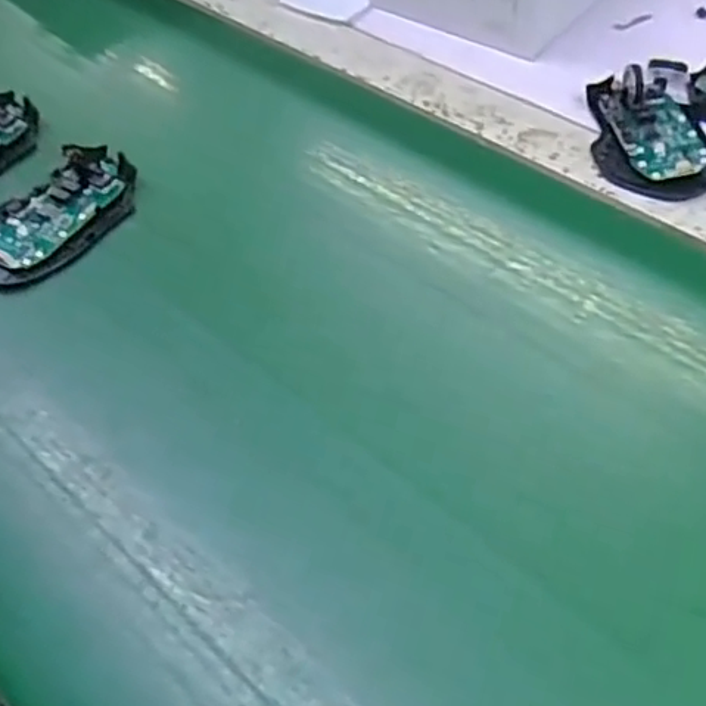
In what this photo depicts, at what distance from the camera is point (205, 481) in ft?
1.312

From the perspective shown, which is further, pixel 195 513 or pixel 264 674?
pixel 195 513

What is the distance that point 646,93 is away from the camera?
537 millimetres

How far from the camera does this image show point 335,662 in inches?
13.63

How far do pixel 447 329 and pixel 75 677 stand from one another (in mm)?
233

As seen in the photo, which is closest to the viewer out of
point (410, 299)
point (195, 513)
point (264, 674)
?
point (264, 674)

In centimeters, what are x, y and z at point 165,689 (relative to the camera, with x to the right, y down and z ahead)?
(-7.3, 13.0, 33.7)

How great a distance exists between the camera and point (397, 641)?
34.6 centimetres

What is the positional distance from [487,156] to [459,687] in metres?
0.326

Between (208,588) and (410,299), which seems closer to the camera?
(208,588)

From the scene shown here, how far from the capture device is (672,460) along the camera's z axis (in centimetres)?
39.7

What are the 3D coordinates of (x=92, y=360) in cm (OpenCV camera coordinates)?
(-13.8, 0.3, 44.3)

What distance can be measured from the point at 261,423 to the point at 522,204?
0.214m

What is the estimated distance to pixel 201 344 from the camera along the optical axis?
0.445 metres

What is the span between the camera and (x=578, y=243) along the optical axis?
0.477 meters

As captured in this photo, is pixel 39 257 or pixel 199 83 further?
pixel 199 83

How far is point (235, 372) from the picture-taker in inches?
17.03

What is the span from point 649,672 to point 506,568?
0.067m

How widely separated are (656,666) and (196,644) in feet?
0.609

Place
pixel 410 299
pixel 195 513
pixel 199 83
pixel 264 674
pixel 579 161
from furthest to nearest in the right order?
1. pixel 199 83
2. pixel 579 161
3. pixel 410 299
4. pixel 195 513
5. pixel 264 674

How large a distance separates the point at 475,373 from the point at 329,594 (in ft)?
0.430

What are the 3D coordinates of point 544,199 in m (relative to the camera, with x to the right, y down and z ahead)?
(0.118, -0.095, 0.502)

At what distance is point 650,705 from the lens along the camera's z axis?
0.334 meters
